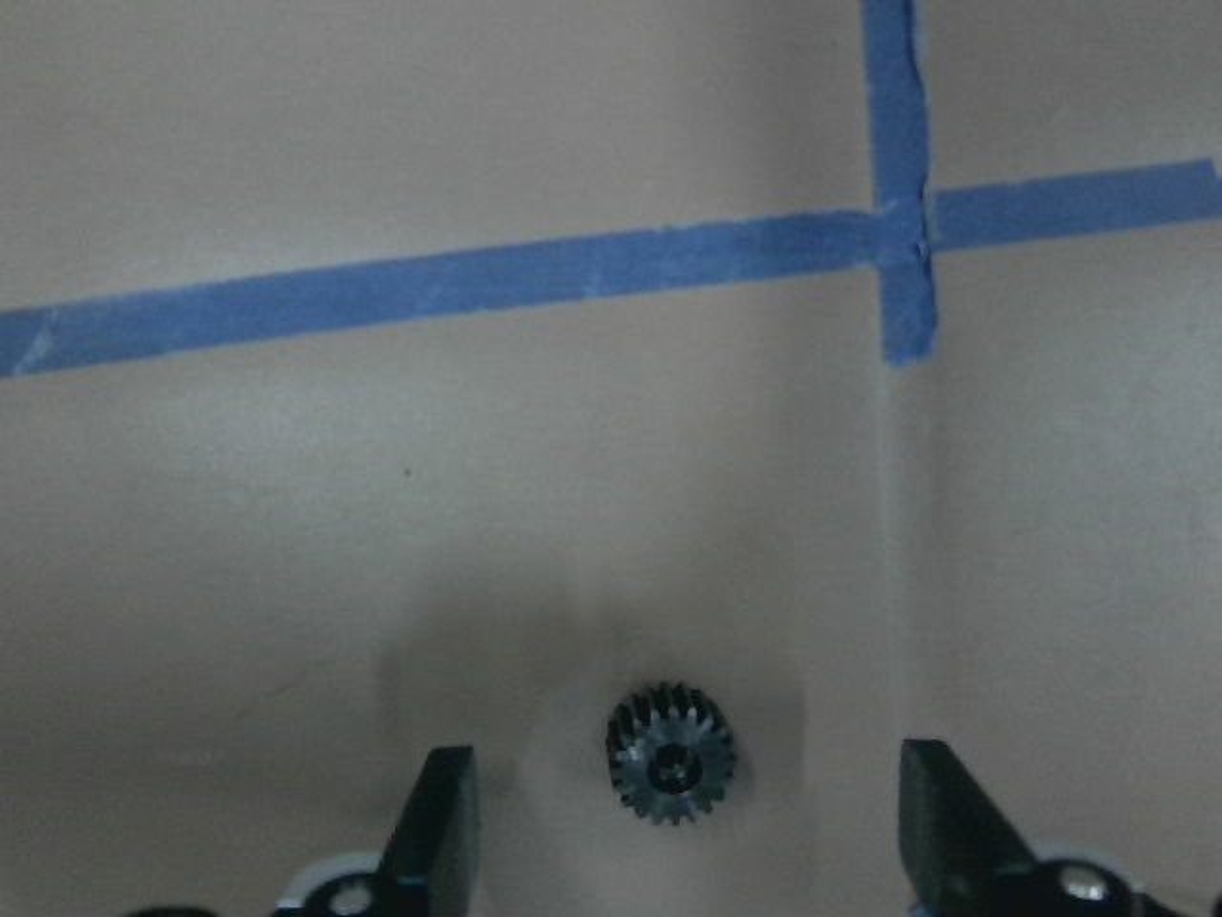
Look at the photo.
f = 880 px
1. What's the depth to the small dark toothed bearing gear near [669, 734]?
About 15.5 cm.
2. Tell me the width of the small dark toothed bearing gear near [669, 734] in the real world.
About 2.2 cm.
